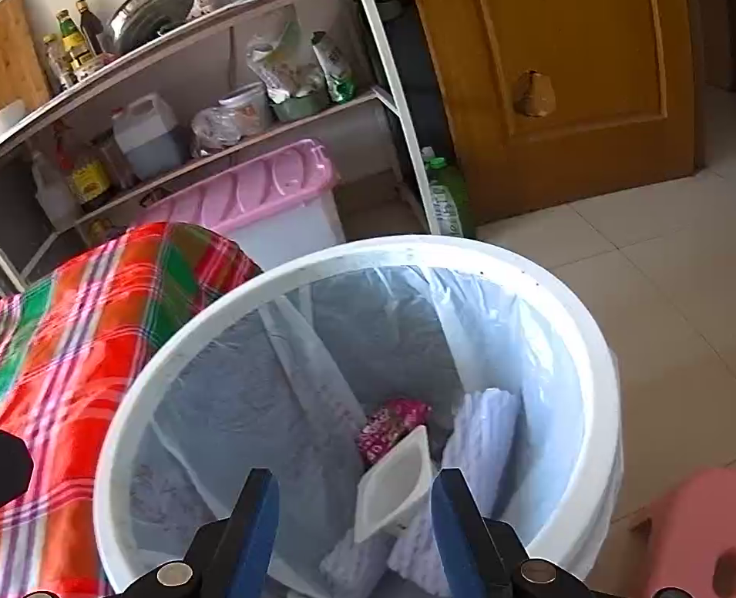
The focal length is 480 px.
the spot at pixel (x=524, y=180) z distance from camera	116 centimeters
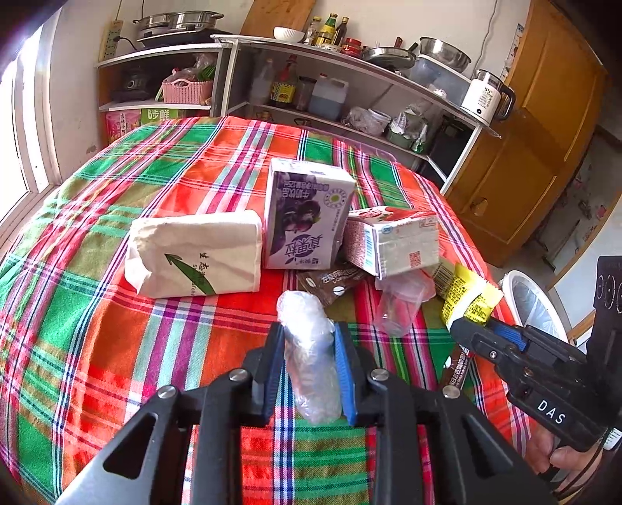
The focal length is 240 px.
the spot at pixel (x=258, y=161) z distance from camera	27 centimeters
